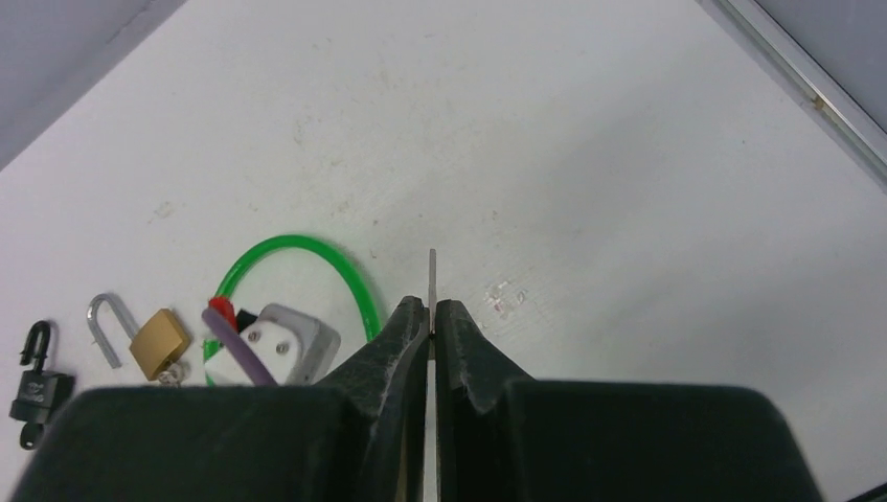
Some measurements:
### Looking at the picture, what's the actual width of the brass padlock at (161, 340)?
That'd be about 57 mm.

